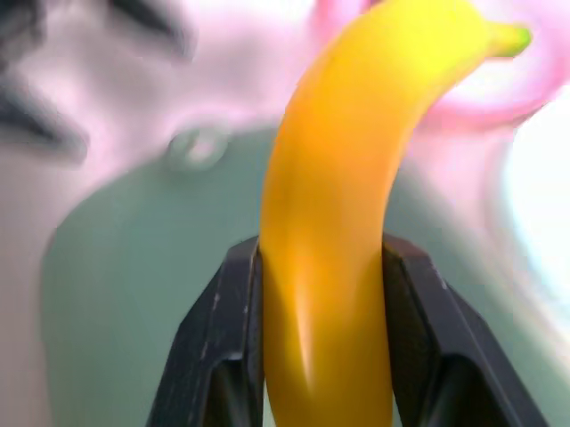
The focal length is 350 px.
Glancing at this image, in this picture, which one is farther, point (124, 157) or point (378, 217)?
point (124, 157)

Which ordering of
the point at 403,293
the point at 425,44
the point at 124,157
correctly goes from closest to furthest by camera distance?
1. the point at 403,293
2. the point at 425,44
3. the point at 124,157

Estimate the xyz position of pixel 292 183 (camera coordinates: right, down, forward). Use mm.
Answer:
(3, -6, 77)

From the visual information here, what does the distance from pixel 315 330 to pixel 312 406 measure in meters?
0.015

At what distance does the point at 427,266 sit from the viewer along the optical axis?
7.0 cm

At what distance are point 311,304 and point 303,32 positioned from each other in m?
0.266

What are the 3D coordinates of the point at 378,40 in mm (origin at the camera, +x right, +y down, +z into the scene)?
(24, -43, 86)

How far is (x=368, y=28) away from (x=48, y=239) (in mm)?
190

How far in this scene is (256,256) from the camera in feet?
0.258

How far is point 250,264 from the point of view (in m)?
0.073

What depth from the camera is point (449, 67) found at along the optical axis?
9.3cm

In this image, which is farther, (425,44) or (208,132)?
(208,132)

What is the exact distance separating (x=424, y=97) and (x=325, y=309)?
0.059 m

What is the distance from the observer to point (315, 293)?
7.1 cm

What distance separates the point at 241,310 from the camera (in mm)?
62

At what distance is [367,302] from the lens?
0.074 meters

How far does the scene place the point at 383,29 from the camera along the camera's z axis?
0.088 m

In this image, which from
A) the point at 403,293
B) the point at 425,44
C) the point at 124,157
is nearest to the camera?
the point at 403,293

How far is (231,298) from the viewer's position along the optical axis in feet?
0.212

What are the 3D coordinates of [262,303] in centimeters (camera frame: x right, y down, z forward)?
(-0.4, 1.9, 7.5)

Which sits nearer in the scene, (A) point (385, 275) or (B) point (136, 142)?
(A) point (385, 275)

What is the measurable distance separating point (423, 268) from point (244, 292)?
0.117ft
